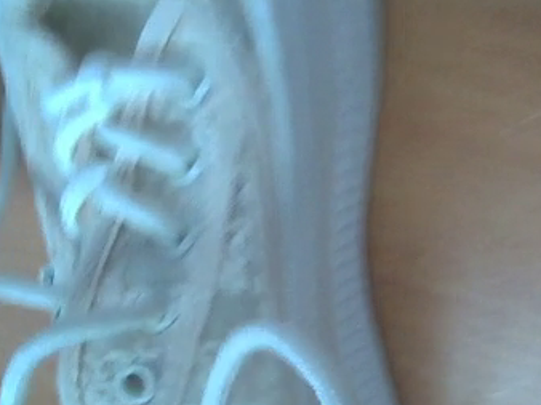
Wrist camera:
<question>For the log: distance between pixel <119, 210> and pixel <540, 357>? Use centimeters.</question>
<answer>They're about 11.0 centimeters apart.</answer>
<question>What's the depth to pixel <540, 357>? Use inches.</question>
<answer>6.0 inches or so.</answer>
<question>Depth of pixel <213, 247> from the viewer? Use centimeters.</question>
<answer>Approximately 13.4 centimeters.</answer>
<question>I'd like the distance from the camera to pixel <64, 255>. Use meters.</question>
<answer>Somewhere near 0.151 meters.</answer>
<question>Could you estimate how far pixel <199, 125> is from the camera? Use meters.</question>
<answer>Maybe 0.133 meters.</answer>
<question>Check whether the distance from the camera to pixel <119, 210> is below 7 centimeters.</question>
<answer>no</answer>
